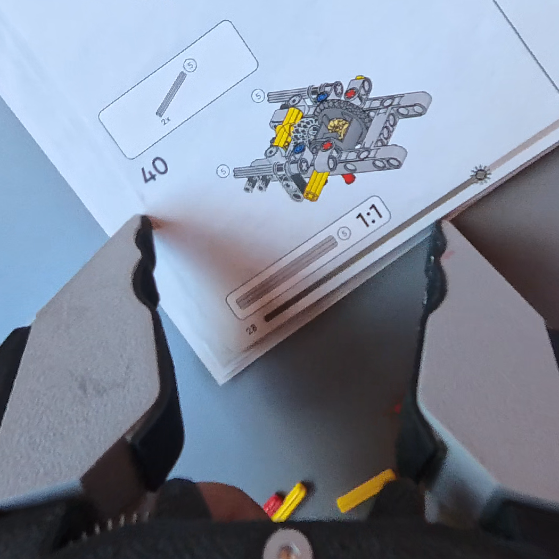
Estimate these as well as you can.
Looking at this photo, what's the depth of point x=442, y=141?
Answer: Approx. 13.4 cm
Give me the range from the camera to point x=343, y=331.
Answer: Approx. 15.4 cm
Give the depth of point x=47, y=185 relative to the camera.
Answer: Approx. 14.4 cm
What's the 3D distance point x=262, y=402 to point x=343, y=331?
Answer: Approx. 3.9 cm
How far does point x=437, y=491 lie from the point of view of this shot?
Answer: Approx. 7.2 cm
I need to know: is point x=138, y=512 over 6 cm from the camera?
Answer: Yes
